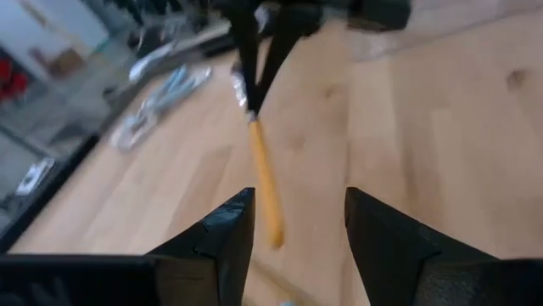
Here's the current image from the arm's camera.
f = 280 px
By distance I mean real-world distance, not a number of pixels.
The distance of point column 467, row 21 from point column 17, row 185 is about 362.9 cm.
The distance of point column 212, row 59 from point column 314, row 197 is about 46.7 cm.
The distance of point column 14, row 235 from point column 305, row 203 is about 46.4 cm.
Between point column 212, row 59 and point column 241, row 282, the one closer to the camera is point column 241, row 282.
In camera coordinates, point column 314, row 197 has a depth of 24.3 cm.
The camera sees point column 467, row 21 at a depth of 31.8 cm.
